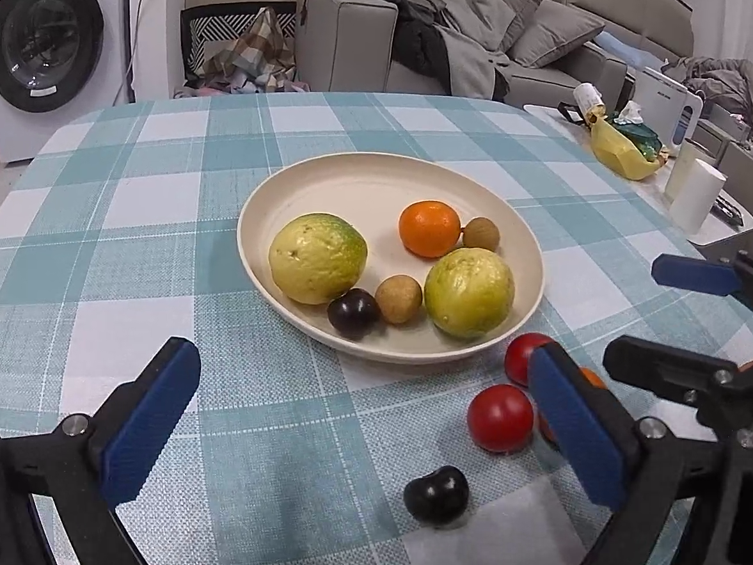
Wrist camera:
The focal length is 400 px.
To reach the dark fruit located at column 439, row 497, which is stationary, would the yellow bag located at column 610, row 144 move closer to the camera or farther from the camera? Answer: closer
Moving the dark fruit located at column 439, row 497 toward the yellow bag located at column 610, row 144: is that a move to the left or to the right in this view? Answer: right
To land on the small brown fruit located at column 400, row 295, should the yellow bag located at column 610, row 144 move up or down on screen? Answer: down
To place the small brown fruit located at column 400, row 295 at the yellow bag located at column 610, row 144, which direction across the image would it travel, left or right? Answer: right
Determine whether the dark fruit located at column 439, row 497 is down or up from the yellow bag located at column 610, row 144 in the image. Answer: down
To get the dark fruit located at column 439, row 497 over to the small brown fruit located at column 400, row 295, would it have to move closer to the camera or farther from the camera? Answer: farther
From this view, does the small brown fruit located at column 400, row 295 appear narrower than 1.4 centimetres? Answer yes or no. Answer: no
